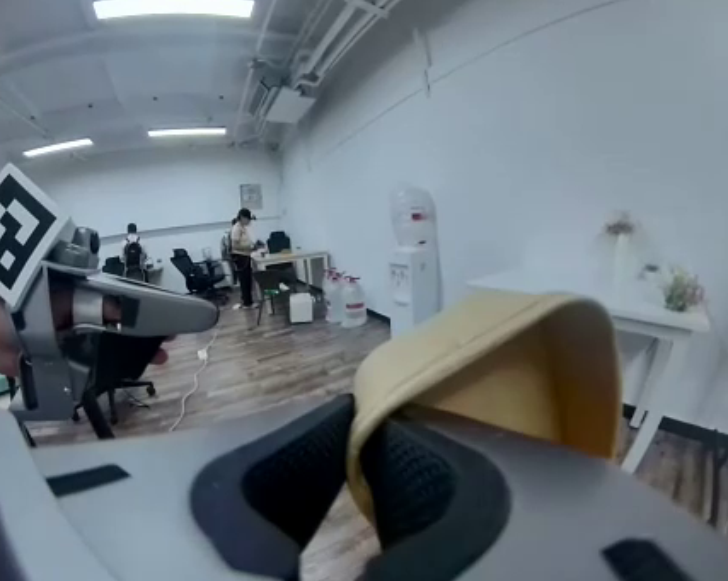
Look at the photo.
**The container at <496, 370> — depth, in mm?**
The camera is separated from the container at <496, 370> by 128 mm.

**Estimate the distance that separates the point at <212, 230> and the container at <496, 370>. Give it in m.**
distance from the point at <212, 230> to the container at <496, 370> is roughly 5.618 m

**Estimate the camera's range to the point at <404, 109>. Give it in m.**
In this image, the depth of the point at <404, 109> is roughly 1.928 m.

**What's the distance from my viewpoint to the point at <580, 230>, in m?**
The depth of the point at <580, 230> is 1.088 m.

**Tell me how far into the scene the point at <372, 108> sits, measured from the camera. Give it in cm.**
The distance between the lens and the point at <372, 108> is 227.5 cm.

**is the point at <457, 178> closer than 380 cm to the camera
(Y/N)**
Y

